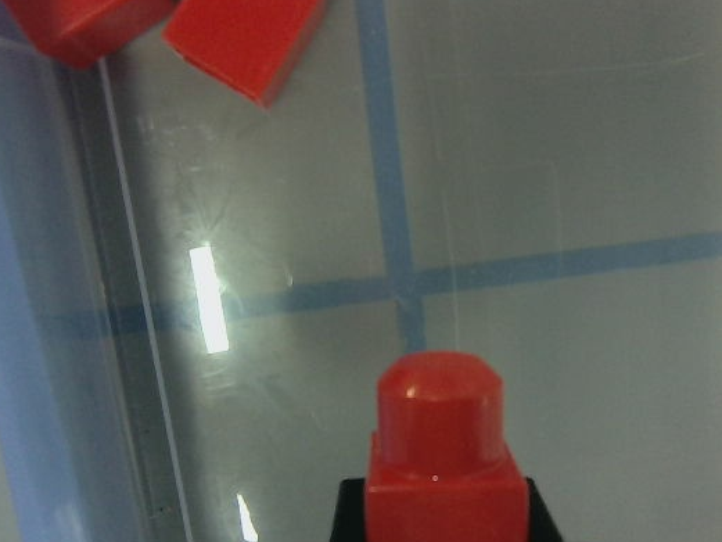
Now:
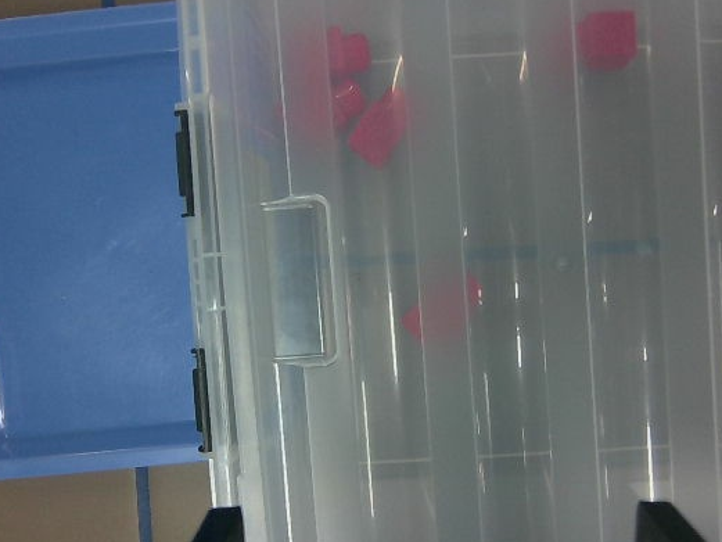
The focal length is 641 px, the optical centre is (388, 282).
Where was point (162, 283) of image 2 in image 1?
out of view
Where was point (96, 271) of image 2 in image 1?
out of view
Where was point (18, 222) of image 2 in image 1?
out of view
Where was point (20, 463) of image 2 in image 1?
out of view
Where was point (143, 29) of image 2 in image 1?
out of view
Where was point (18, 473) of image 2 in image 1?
out of view
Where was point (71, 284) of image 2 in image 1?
out of view
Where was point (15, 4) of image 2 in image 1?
out of view
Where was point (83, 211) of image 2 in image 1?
out of view
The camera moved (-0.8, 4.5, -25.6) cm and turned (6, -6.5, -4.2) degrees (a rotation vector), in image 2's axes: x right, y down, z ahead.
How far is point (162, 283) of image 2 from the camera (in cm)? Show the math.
Match in image 1: out of view, so can't triangulate
Estimated depth ~ 48.8 cm
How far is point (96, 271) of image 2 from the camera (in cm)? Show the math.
Match in image 1: out of view, so can't triangulate
Estimated depth ~ 48.8 cm
